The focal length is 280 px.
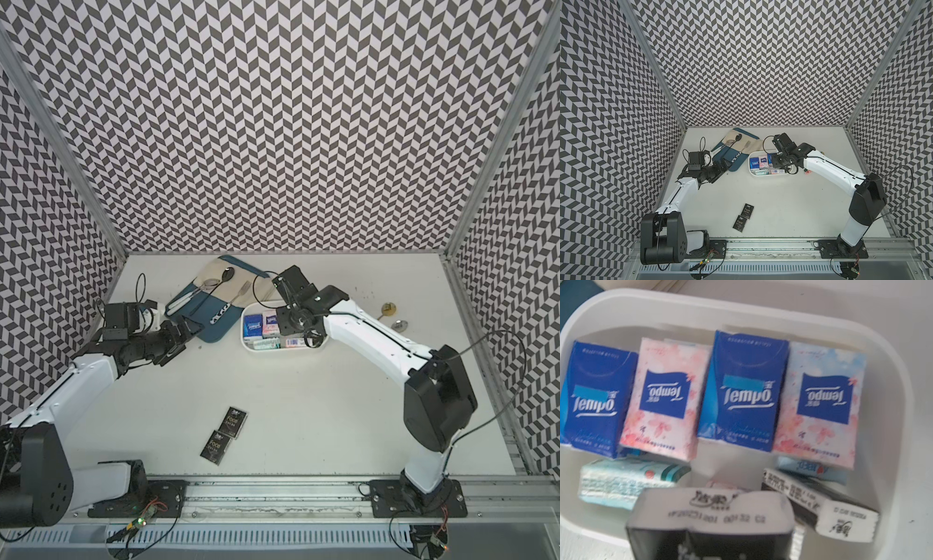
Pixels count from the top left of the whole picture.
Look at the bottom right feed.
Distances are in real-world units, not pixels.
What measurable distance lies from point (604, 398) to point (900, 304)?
267 millimetres

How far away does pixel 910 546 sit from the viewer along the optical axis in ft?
0.870

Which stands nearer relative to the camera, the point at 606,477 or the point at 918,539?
the point at 606,477

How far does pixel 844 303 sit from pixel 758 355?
0.401 ft

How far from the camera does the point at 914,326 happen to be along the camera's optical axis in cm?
27.8

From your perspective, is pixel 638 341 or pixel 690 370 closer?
pixel 690 370

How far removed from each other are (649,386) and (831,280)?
19.2 cm

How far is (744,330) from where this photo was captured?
8.36 inches

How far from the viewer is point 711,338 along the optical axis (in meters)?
0.228

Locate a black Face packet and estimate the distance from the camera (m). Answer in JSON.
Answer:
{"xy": [707, 558], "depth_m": 0.065}

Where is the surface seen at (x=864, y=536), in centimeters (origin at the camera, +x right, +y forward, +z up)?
(6.9, 19.3, -6.7)

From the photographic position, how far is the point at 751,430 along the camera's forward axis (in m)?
0.194

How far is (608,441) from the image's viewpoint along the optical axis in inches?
7.27

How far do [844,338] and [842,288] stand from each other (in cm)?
9.1

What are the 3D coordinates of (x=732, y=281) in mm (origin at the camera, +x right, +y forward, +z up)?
(-15, 259, 122)

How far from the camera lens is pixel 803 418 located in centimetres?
19.9

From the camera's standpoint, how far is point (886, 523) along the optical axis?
194 mm

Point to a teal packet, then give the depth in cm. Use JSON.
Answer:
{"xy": [622, 485], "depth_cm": 19.0}

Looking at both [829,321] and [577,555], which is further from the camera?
[577,555]

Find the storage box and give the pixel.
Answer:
(707, 298)
